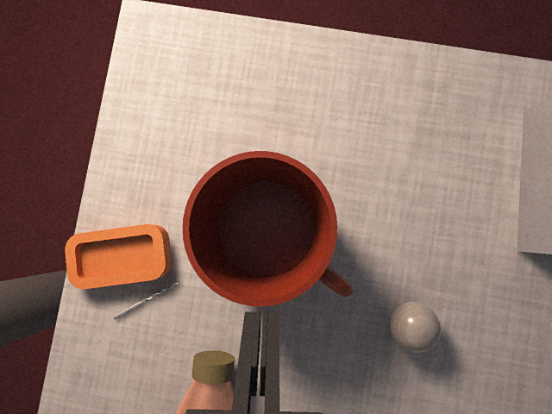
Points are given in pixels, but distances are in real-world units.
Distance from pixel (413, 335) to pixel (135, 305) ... 21.5cm
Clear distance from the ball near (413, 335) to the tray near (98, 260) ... 17.9cm
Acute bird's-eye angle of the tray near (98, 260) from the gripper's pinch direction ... 9 degrees
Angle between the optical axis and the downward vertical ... 4 degrees
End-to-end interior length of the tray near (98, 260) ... 6.3cm
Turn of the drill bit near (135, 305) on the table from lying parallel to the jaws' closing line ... 30 degrees
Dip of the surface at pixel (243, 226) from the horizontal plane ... 0 degrees
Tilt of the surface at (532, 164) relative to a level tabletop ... 90 degrees
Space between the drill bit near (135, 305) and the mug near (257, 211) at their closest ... 4.1cm
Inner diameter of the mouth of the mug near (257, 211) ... 8.6cm
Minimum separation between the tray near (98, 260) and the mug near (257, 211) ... 3.8cm
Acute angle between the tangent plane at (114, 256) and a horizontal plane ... 0 degrees
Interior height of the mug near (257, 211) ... 7.7cm
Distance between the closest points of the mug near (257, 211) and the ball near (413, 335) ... 4.6cm
